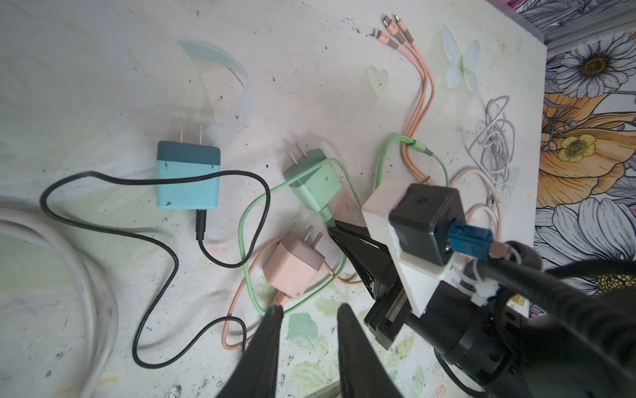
1. Which is at less depth: the point at column 319, row 236 or the point at column 500, row 83?
point at column 319, row 236
2. Identify the one closer to the camera: the point at column 348, row 15 or the point at column 216, row 349.
point at column 216, row 349
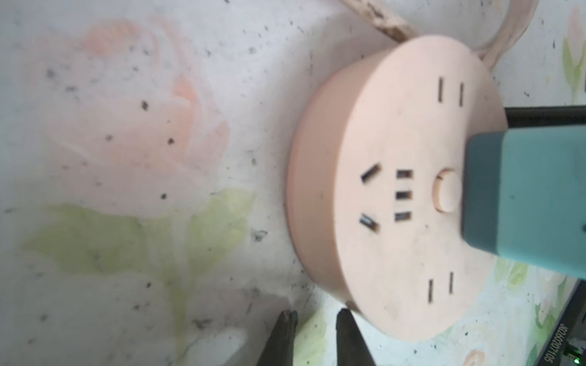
3. Which is at less depth: the point at column 97, row 74 or the point at column 529, row 290?
point at column 97, row 74
4. Identify the one closer to the camera: the point at column 495, row 346 or the point at column 501, row 58.
point at column 501, row 58
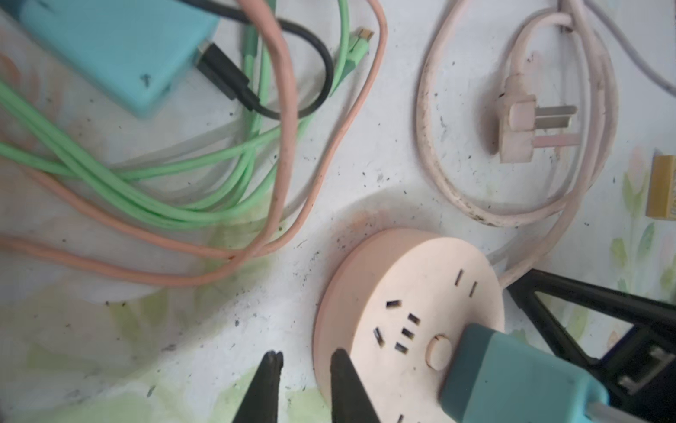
5. Which is at less depth: the point at column 246, row 317 or the point at column 573, row 60?
point at column 246, row 317
6. Identify the one closer to the camera: the point at column 75, row 90 or the point at column 402, row 385.
point at column 75, row 90
